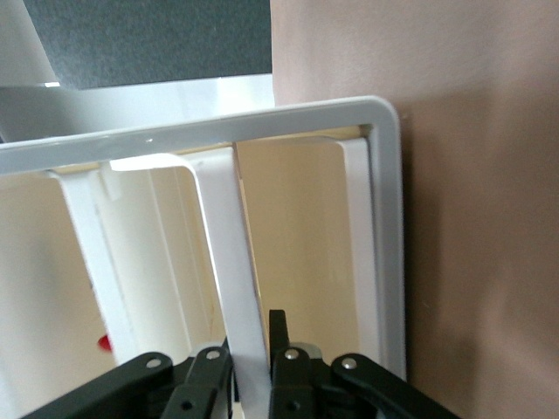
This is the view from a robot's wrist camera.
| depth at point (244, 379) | 4.9 in |
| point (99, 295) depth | 6.5 in |
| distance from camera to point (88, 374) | 8.7 in |
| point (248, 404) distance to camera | 5.0 in |
